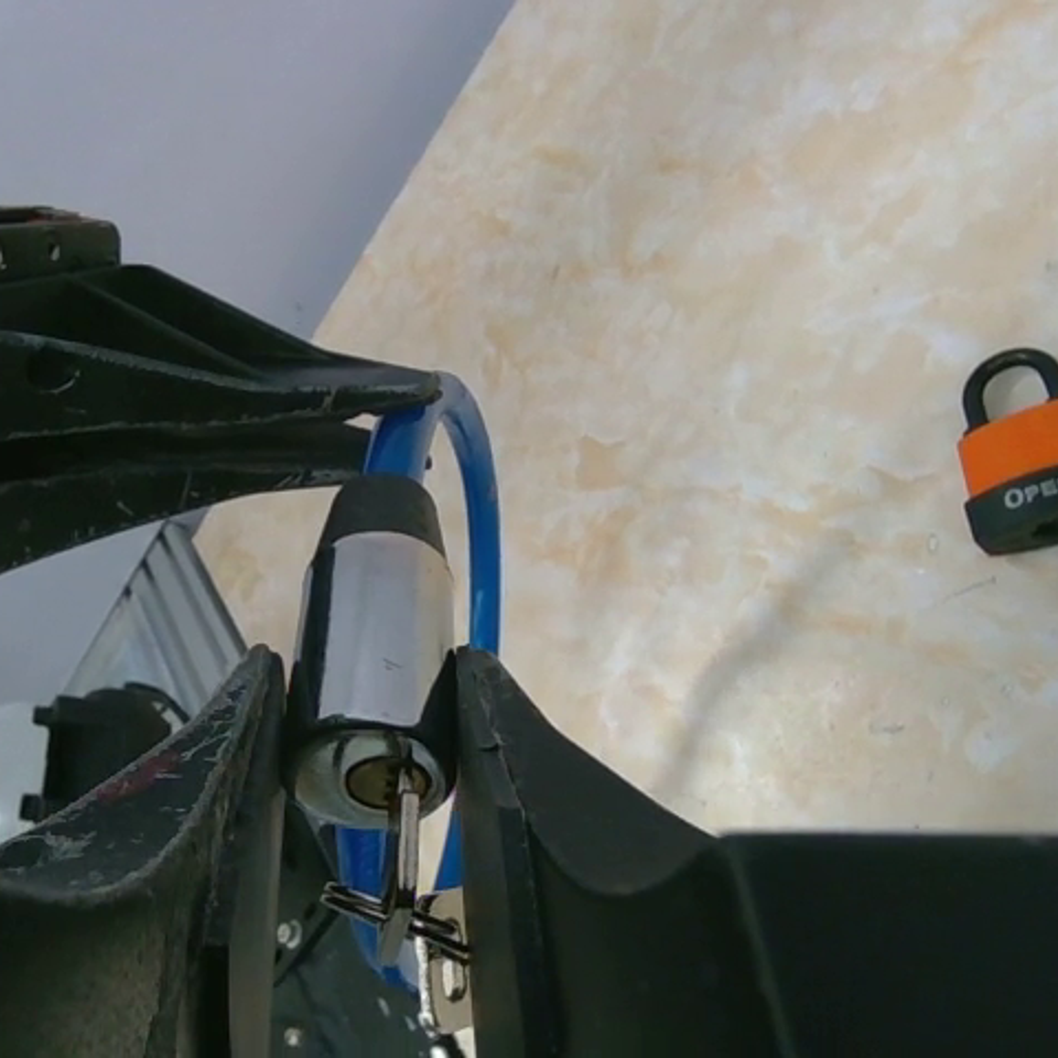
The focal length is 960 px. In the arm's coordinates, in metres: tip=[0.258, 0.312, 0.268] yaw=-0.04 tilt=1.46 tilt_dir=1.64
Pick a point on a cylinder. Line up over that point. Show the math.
Cylinder: at (371, 726)
Going straight down, the gripper lands at: (957, 889)
Offset right in the image ≈ 0.014 m (as if seen from straight overhead; perspective puts the point's pixel left of the landing spot)
Offset up in the image ≈ -0.017 m (as if seen from straight overhead; perspective puts the point's pixel above the landing spot)
Image right, in the arm's axes = (cos(yaw), sin(yaw)) = (cos(-0.04), sin(-0.04)) = (0.999, -0.040)
Image up, in the arm's axes = (-sin(yaw), cos(yaw)) = (0.040, 0.999)
Move = offset right * image right + offset up * image up = 0.014 * (0.999, -0.040) + (-0.017) * (0.040, 0.999) = (0.013, -0.018) m
Goal = tip + move = (0.258, 0.312) + (0.013, -0.018) = (0.271, 0.294) m
Distance to move = sqrt(0.013^2 + (-0.018)^2) = 0.022 m
Lined up before the move (within 0.02 m)? 0.022 >= 0.02, so no
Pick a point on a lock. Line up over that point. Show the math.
Lock: at (1052, 490)
Going straight down, the gripper lands at: (957, 889)
Offset right in the image ≈ 0.069 m
Offset up in the image ≈ 0.106 m
Image right, in the arm's axes = (cos(yaw), sin(yaw)) = (cos(-0.04), sin(-0.04)) = (0.999, -0.040)
Image up, in the arm's axes = (-sin(yaw), cos(yaw)) = (0.040, 0.999)
Move = offset right * image right + offset up * image up = 0.069 * (0.999, -0.040) + 0.106 * (0.040, 0.999) = (0.073, 0.103) m
Goal = tip + move = (0.258, 0.312) + (0.073, 0.103) = (0.331, 0.415) m
Distance to move = sqrt(0.073^2 + 0.103^2) = 0.126 m
Lined up before the move (within 0.02 m)? 0.126 >= 0.02, so no
